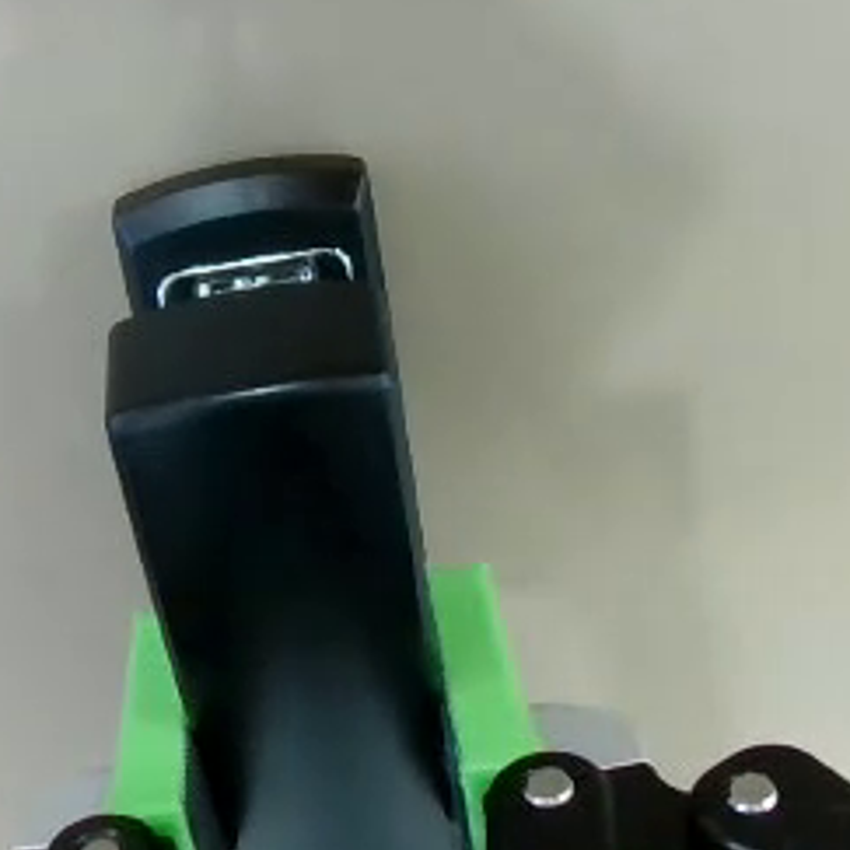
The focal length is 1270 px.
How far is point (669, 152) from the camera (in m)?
0.166
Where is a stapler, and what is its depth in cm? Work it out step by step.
Pixel: (274, 564)
Edge pixels: (154, 613), (423, 570)
Size in pixels = sqrt((423 - 154)^2 + (613 - 570)^2) = 272 px
True size: about 2.6 cm
Distance = focal length * true size / size in pixels = 1270 * 2.6 / 272 = 12.1 cm
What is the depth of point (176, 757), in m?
0.121
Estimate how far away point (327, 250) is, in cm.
14.7
